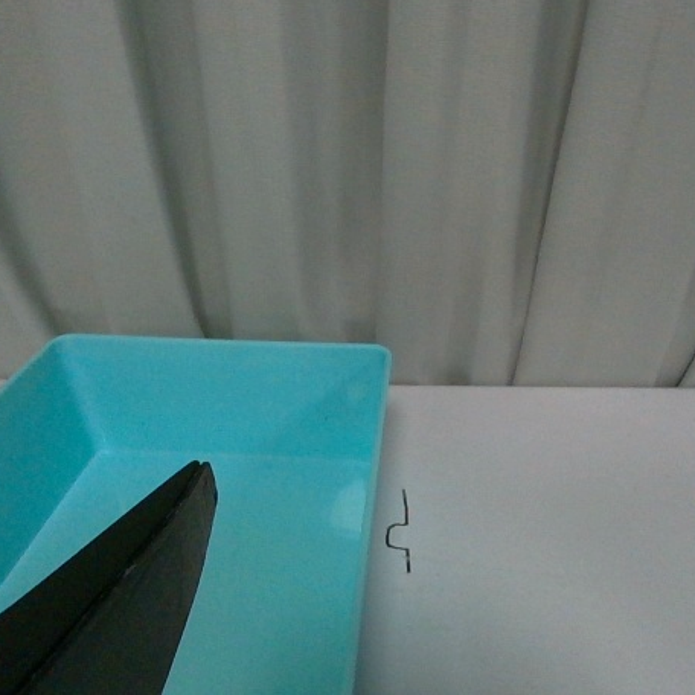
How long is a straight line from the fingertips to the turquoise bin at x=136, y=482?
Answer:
Distance from the claw tips to the turquoise bin at x=136, y=482 is estimated at 40.9 cm.
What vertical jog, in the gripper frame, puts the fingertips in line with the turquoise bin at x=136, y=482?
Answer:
The TCP, moving up or down in the gripper's own frame to center on the turquoise bin at x=136, y=482, needs to go 24.7 cm down.
